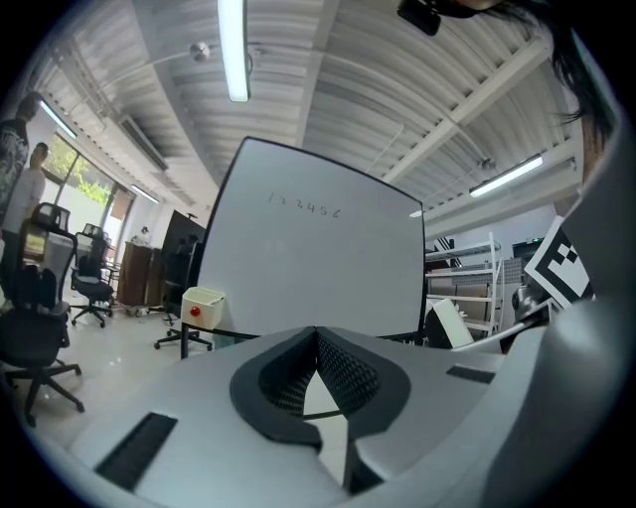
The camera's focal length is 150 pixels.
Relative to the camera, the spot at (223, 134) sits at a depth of 68 inches.
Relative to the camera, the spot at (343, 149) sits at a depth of 79 inches.
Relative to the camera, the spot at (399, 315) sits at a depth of 29 inches.
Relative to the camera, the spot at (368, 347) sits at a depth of 3 inches.
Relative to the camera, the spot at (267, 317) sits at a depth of 21 inches.
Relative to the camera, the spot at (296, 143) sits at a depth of 72 inches.
